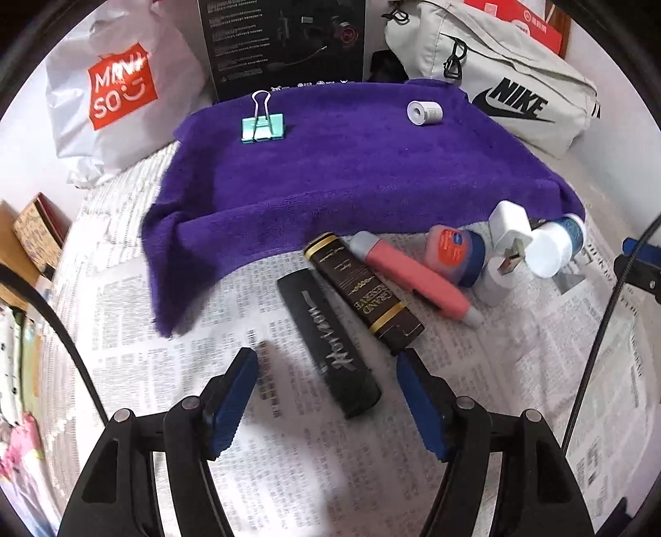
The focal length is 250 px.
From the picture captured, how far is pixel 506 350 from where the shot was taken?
11.8 centimetres

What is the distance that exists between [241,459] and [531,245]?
0.221 meters

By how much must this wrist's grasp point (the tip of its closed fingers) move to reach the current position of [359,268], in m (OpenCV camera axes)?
(0.018, -0.044, 0.004)

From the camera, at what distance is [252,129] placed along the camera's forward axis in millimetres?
206

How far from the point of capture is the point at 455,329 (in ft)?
0.416

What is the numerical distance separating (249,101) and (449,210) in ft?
0.778

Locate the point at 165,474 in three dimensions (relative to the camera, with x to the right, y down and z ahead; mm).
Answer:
(-86, 101, 86)

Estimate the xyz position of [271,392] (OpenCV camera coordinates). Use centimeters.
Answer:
(-2.7, 5.2, 11.4)

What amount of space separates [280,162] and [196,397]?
18.7 centimetres

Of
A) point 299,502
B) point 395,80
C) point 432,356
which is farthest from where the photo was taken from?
point 395,80

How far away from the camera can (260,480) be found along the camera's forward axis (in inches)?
3.54

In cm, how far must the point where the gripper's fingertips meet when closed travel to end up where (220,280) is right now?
7.7

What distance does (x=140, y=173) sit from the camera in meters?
0.219

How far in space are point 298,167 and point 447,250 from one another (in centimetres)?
13.2

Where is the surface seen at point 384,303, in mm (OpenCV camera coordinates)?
(29, 9, 125)

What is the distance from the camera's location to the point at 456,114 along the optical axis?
0.237 meters

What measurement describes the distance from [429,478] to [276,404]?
0.084 m

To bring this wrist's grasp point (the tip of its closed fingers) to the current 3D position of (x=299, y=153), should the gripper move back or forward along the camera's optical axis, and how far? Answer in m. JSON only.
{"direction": "forward", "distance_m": 0.069}

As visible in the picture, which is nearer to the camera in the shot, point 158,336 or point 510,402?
point 510,402

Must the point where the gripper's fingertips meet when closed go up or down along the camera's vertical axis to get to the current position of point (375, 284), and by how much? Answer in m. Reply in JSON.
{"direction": "up", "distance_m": 0.035}

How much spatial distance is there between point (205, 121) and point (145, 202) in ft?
0.348

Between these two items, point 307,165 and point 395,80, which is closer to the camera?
point 307,165

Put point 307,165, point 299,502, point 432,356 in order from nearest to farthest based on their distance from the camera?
point 299,502, point 432,356, point 307,165

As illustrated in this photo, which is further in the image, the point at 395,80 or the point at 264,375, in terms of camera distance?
the point at 395,80

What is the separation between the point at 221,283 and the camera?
0.144 m

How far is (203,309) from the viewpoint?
13.6cm

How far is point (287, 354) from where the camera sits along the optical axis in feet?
0.405
